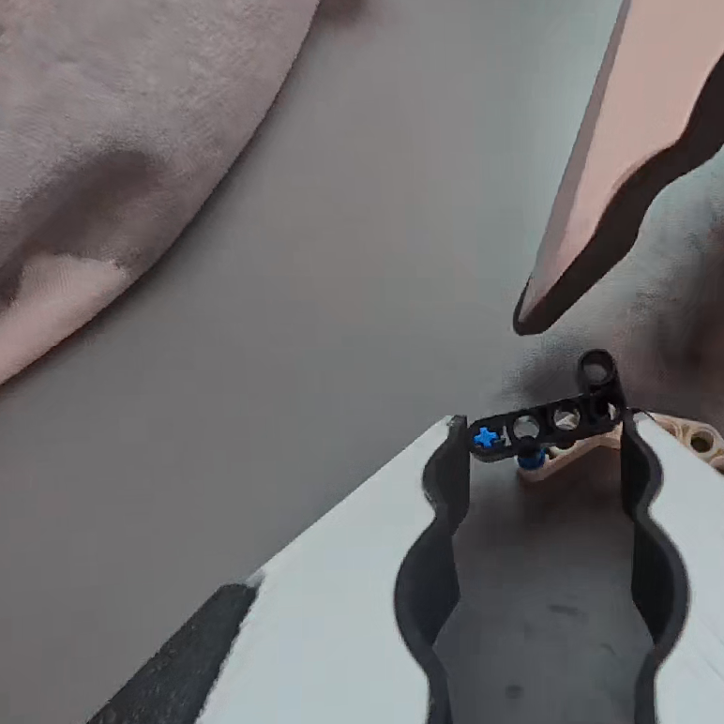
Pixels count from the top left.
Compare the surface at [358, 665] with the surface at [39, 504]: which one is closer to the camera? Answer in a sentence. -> The surface at [358, 665] is closer.
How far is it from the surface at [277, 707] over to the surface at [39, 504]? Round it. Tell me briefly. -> Just about 5in.
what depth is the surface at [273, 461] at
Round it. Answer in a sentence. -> Its depth is about 7in.
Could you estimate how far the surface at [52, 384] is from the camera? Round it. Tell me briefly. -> About 8in.
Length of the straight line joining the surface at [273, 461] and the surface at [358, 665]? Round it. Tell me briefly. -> Roughly 4in.
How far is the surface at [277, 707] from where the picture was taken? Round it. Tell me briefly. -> Roughly 3in.
